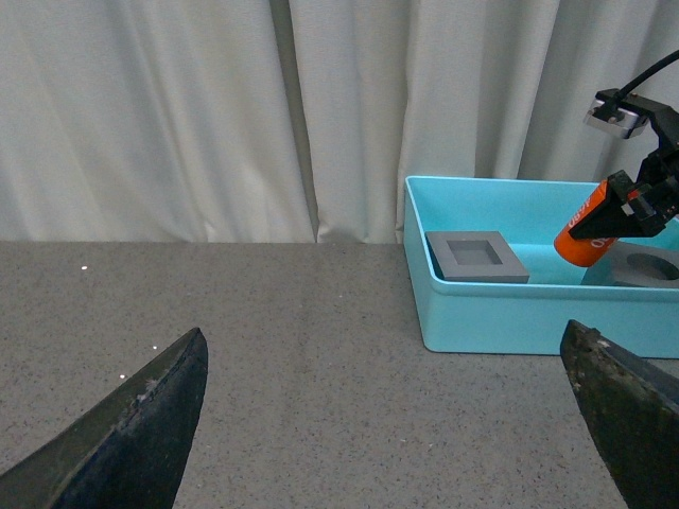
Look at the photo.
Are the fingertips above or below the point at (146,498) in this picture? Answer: above
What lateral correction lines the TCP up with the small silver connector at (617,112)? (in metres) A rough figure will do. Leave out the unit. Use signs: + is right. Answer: +0.23
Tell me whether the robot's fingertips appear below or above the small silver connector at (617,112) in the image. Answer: below
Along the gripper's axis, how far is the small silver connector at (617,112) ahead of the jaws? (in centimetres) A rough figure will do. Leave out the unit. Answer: 30
